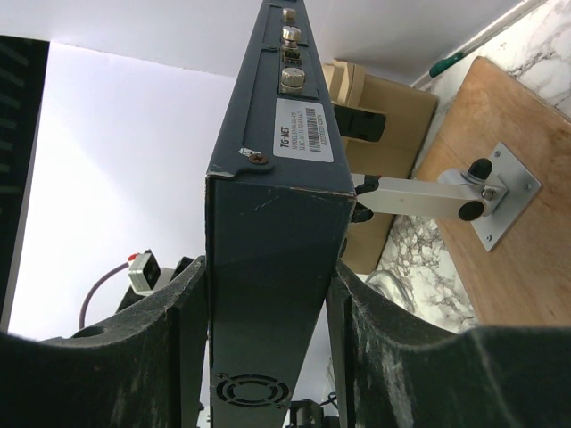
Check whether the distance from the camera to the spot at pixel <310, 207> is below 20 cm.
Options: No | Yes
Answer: Yes
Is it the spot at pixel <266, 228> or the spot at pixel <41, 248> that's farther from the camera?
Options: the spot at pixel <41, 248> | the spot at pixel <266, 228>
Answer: the spot at pixel <41, 248>
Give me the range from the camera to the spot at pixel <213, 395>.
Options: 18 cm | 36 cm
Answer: 18 cm
